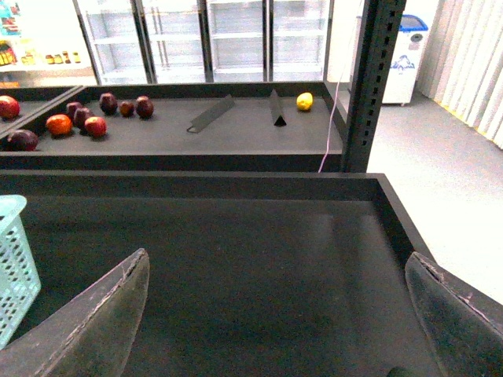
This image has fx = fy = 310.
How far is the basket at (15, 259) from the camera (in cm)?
51.1
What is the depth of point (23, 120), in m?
1.168
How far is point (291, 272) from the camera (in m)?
0.615
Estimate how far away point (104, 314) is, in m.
0.072
